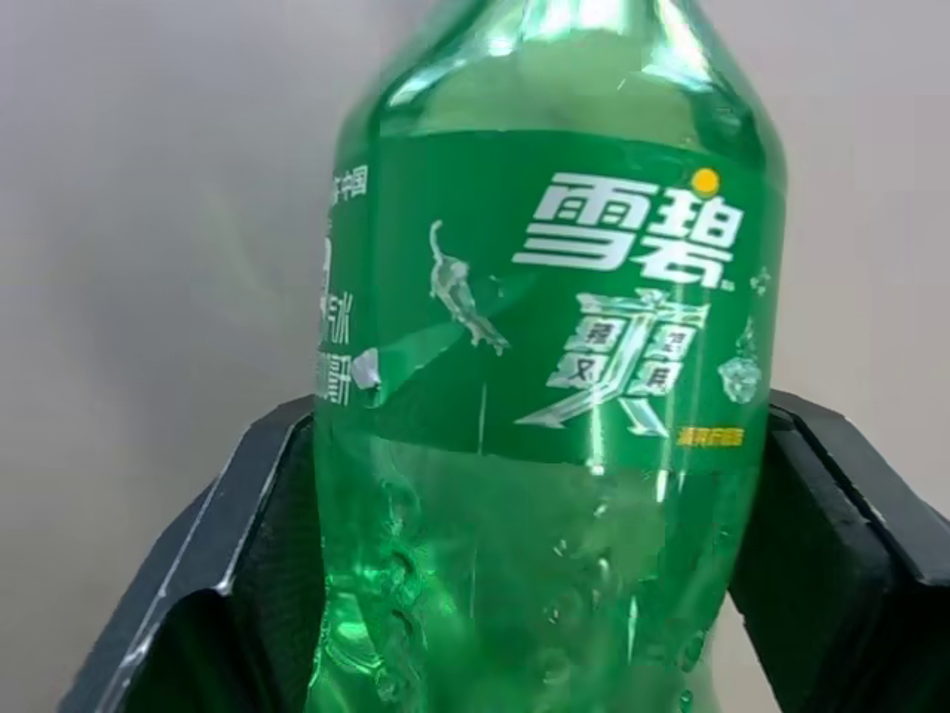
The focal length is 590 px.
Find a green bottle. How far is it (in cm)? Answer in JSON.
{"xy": [549, 370], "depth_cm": 6.2}
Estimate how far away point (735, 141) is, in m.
0.066
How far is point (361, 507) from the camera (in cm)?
6.7
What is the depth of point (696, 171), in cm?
6.2
